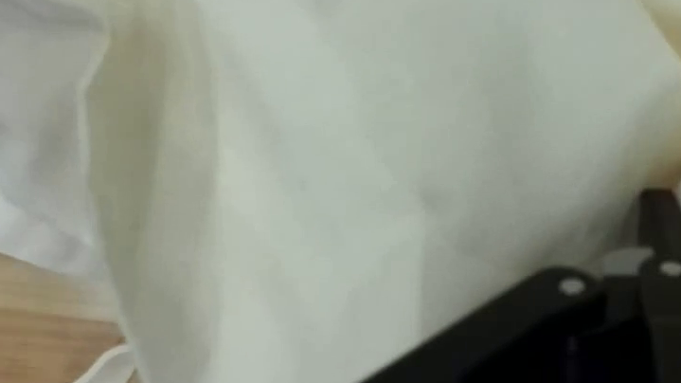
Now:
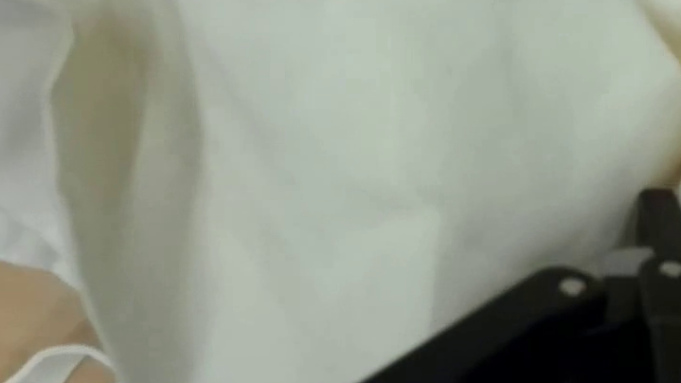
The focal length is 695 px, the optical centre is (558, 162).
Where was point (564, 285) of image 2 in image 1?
on the gripper
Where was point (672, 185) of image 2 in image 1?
moved
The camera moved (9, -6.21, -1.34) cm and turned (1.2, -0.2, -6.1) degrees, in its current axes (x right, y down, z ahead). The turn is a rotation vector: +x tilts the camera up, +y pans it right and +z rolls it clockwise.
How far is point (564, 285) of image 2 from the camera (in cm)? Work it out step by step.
In image 1: it moves with the camera, so can't triangulate
Depth by eye ≈ 11.8 cm
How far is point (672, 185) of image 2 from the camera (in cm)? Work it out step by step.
In image 1: it moved, so can't triangulate
Depth by eye ≈ 17.1 cm
